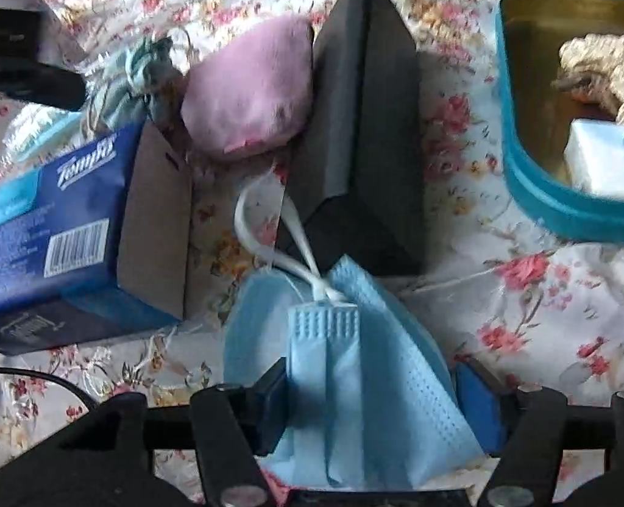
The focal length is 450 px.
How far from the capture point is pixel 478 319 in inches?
6.86

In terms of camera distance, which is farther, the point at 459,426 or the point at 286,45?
the point at 286,45

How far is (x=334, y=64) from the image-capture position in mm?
190

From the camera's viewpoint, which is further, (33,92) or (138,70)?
(138,70)

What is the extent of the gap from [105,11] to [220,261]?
404mm

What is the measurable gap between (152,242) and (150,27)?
301 mm

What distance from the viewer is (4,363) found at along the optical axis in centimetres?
24.6

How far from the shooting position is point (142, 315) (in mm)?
201

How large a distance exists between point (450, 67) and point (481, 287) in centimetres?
15.0

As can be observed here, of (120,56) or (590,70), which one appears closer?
(590,70)

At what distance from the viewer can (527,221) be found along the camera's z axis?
0.624ft

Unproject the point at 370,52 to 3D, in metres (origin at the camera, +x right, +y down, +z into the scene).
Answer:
(0.024, -0.089, 0.187)

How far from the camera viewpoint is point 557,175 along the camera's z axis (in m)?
0.20

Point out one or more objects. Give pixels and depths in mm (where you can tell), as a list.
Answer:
- floral tablecloth (551, 319): 165 mm
- face mask (368, 373)

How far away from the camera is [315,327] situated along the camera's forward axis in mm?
130

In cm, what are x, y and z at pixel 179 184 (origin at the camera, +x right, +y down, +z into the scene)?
(-7.2, -3.7, 23.7)

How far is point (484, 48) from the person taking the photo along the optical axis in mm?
263

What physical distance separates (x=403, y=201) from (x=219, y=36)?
0.23 m
